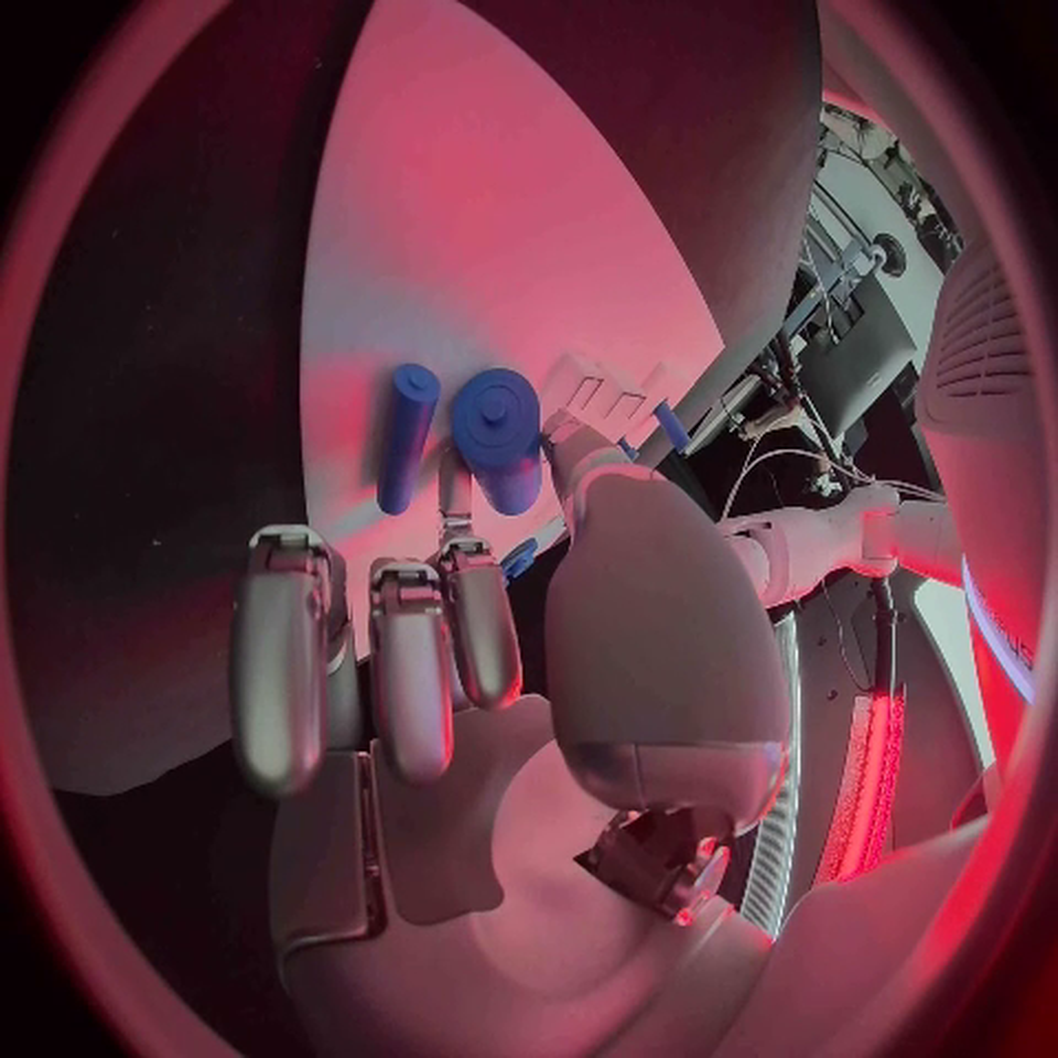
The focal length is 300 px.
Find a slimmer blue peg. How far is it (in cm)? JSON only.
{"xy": [406, 433], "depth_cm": 8.4}
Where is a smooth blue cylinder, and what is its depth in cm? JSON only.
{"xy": [499, 437], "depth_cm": 11.1}
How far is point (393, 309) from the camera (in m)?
0.07
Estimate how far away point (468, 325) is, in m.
0.09
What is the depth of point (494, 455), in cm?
11.2
